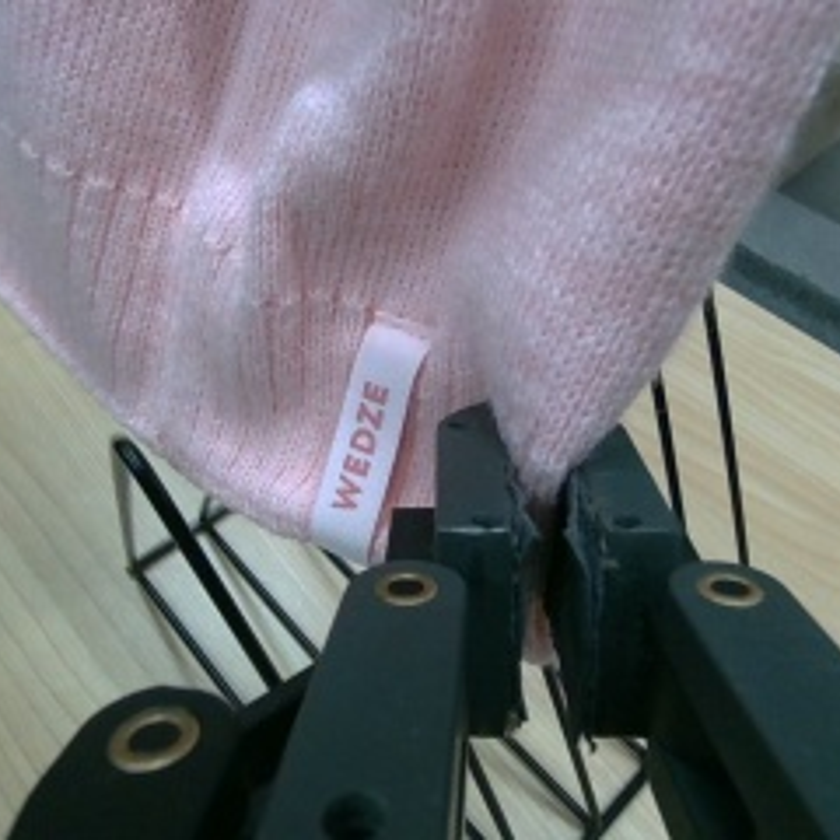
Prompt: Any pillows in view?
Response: Nope.

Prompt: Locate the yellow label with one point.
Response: Can't see any yellow label.

Prompt: Estimate the white label's real width, not how big it looks in the image. Give it in cm.
Response: About 1.1 cm.

